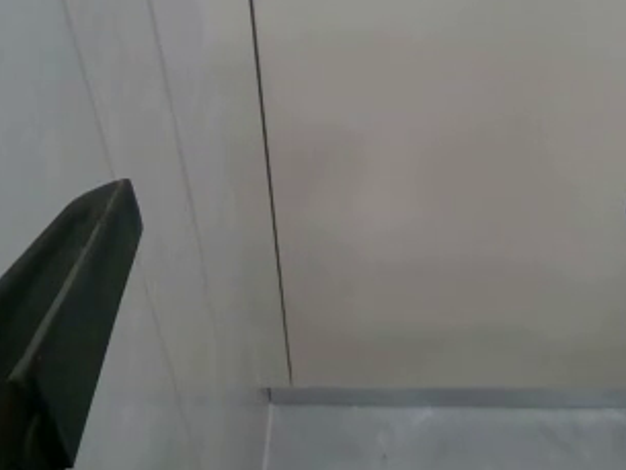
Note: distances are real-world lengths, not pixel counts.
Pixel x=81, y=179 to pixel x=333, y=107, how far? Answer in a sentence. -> The actual distance between pixel x=81, y=179 and pixel x=333, y=107 is close to 10.2 inches.
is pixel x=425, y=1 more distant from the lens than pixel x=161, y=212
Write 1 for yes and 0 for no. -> 1
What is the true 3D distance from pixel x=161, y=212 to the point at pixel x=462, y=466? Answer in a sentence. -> The distance from pixel x=161, y=212 to the point at pixel x=462, y=466 is 22.2 inches.
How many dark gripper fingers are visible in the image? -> Only one
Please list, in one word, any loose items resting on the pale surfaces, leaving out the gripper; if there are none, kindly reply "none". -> None
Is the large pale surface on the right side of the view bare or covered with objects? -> It is bare.
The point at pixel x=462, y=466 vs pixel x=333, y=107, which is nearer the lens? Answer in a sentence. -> Of the point at pixel x=462, y=466 and pixel x=333, y=107, the one in front from the camera's view is pixel x=333, y=107.
